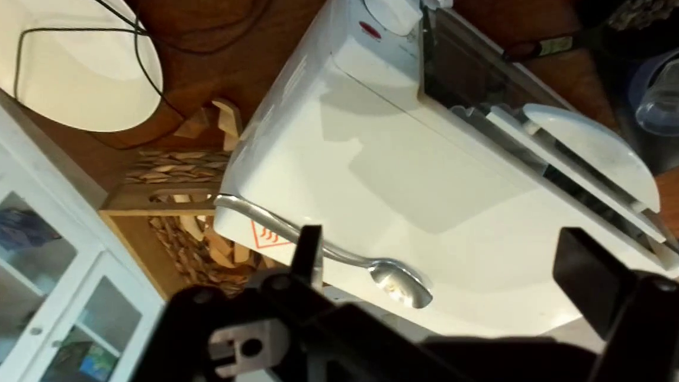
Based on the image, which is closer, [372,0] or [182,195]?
[372,0]

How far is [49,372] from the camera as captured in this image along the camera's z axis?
1.556 metres

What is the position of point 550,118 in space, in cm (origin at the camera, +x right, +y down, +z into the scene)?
(13.7, -4.7, 27.8)

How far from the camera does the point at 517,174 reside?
1.002 ft

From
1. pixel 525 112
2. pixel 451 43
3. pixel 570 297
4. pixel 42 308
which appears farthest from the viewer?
pixel 42 308

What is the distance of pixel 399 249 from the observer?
37.3 cm

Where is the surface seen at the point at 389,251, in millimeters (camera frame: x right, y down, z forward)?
(44, 53, 376)

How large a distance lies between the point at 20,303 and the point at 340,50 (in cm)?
185.7

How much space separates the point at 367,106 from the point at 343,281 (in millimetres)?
202

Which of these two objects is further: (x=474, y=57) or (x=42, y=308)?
(x=42, y=308)

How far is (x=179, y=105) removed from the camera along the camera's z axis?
0.550 meters

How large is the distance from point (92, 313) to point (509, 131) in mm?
1870

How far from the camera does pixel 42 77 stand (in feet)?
1.727

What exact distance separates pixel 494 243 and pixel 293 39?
296mm

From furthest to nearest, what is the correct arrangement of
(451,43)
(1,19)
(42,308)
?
(42,308) → (1,19) → (451,43)

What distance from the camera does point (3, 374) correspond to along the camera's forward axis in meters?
1.454

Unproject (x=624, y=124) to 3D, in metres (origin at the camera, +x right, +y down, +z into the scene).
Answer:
(0.305, -0.072, 0.456)

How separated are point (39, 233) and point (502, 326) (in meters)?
1.816

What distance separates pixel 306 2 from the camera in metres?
0.441

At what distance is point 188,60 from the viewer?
50.4cm

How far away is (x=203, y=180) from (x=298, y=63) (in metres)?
0.247

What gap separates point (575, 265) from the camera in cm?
14.3

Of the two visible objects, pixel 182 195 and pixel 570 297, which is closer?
pixel 570 297
